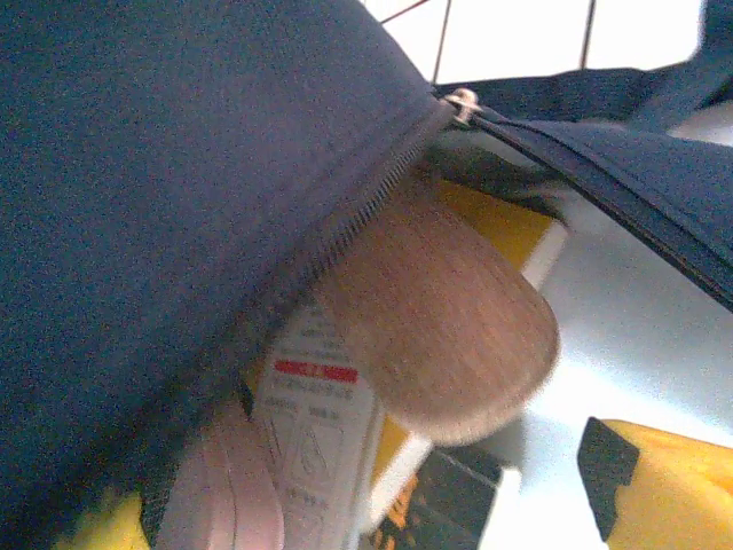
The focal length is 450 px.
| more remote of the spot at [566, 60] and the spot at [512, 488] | spot at [566, 60] |
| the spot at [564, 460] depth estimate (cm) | 18.2 |
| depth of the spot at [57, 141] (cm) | 7.6 |
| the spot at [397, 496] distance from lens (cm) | 17.8 |
